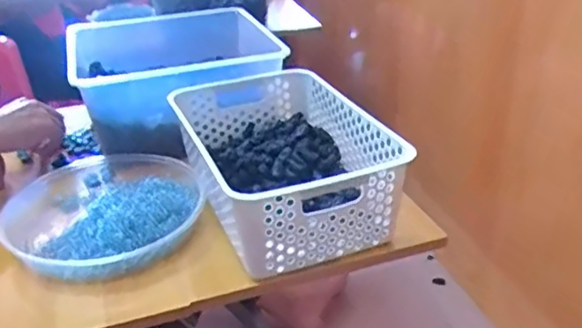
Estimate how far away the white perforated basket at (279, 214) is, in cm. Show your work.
Edge pixels: (213, 209), (415, 148)
Actual span ≈ 26.0 cm
Span in the image = √((415 − 213)² + (209 − 148)²) = 211 px
Focal length ≈ 590 px
Distance from the camera = focal length × actual span ÷ span in the image = 590 × 26.0 ÷ 211 = 72.7 cm
